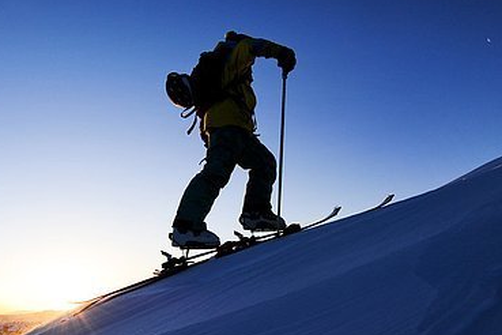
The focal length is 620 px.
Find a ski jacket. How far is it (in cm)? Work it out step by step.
Location: (238, 85)
Edge pixels: (221, 127), (255, 38)
Size in pixels = √((255 - 221)² + (127 - 38)²) = 95 px
Physical size ≈ 66.1 cm
Depth = focal length × physical size / size in pixels = 620 × 66.1 / 95 = 431.4 cm
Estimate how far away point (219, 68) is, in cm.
429.3
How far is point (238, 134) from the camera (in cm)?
433.1
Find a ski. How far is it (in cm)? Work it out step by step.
Location: (233, 247)
Edge pixels: (154, 273), (340, 210)
Size in pixels = √((340 - 154)² + (273 - 210)²) = 196 px
Physical size ≈ 122.3 cm
Depth = focal length × physical size / size in pixels = 620 × 122.3 / 196 = 386.9 cm
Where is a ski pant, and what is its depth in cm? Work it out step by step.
Location: (219, 174)
Edge pixels: (174, 226), (263, 145)
Size in pixels = √((263 - 174)² + (226 - 145)²) = 120 px
Physical size ≈ 82.7 cm
Depth = focal length × physical size / size in pixels = 620 × 82.7 / 120 = 427.3 cm
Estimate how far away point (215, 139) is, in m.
4.29
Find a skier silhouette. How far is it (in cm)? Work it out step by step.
Location: (233, 146)
Edge pixels: (211, 247), (252, 37)
Size in pixels = √((252 - 211)² + (247 - 37)²) = 214 px
Physical size ≈ 148.4 cm
Depth = focal length × physical size / size in pixels = 620 × 148.4 / 214 = 429.9 cm
